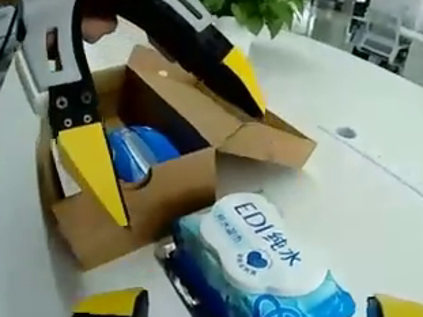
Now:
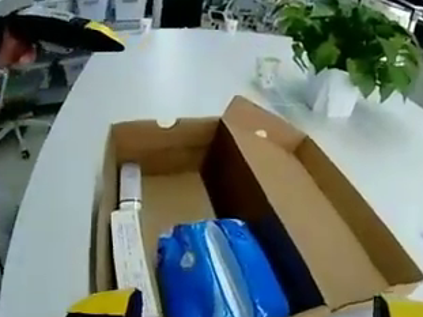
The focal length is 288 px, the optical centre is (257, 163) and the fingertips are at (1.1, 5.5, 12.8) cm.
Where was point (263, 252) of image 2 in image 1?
[168, 140]
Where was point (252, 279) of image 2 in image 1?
[158, 151]
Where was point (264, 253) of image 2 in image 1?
[169, 139]
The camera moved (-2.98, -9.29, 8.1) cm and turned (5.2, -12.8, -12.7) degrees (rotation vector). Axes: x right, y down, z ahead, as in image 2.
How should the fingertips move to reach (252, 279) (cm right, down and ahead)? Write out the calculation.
In image 1: (158, 151)
Lens distortion: too large to triangulate
Depth by eye ≈ 22.3 cm
Right of the camera ≈ -0.4 cm
Down from the camera ≈ 9.5 cm
From the fingertips = (right, down, depth) − fingertips = (-0.4, 9.5, 22.3) − (1.1, 5.5, 12.8) = (-1.5, 4.0, 9.5) cm
Between the fingers? no
